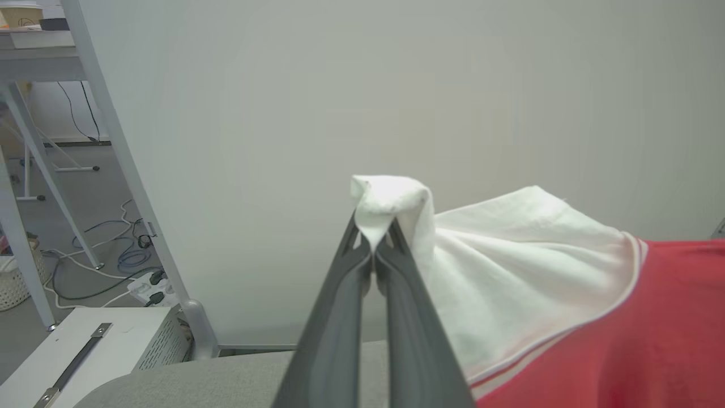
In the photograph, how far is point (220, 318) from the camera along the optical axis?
617 millimetres

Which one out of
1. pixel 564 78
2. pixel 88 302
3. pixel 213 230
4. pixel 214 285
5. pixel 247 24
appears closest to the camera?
pixel 247 24

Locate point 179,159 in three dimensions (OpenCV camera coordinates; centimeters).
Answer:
(-29.2, -5.7, 44.0)

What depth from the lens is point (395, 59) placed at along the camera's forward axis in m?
0.38

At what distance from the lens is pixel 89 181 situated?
166.9 centimetres

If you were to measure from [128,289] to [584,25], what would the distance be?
1.33m

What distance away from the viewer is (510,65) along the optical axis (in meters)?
0.38

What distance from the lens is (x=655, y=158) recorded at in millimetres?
447

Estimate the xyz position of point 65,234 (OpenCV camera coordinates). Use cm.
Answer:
(-132.3, 17.9, 117.5)

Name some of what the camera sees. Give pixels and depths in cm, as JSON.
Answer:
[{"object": "handle", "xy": [76, 364], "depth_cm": 53.4}]

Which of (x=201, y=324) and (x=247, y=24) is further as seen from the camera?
(x=201, y=324)

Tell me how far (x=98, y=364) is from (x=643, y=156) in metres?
1.10

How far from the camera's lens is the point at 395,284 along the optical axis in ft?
0.23

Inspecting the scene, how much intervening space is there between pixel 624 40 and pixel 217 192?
2.146 ft

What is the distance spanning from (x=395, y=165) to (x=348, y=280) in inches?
15.26

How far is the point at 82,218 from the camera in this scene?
1323mm

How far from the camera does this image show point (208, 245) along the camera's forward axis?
52.3cm

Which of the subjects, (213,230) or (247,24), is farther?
(213,230)
